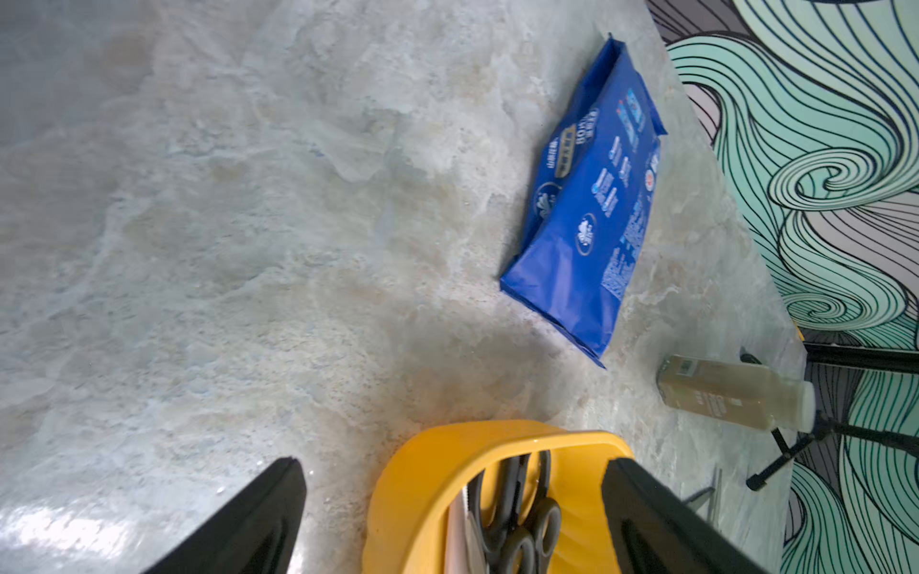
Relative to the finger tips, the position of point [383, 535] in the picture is lower.
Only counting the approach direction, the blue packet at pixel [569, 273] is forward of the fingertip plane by 0.143 m.
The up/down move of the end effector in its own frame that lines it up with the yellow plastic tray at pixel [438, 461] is 0.036 m down.
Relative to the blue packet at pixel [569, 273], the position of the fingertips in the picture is lower.
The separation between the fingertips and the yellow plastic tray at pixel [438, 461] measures 0.049 m.
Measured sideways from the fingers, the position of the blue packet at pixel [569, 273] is 0.081 m to the right.
